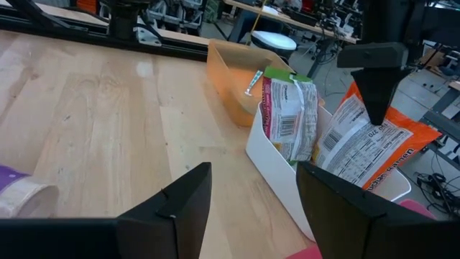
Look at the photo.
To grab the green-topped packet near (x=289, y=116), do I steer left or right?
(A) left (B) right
B
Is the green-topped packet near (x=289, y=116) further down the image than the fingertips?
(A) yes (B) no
B
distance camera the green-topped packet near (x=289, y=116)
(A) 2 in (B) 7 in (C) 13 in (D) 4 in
C
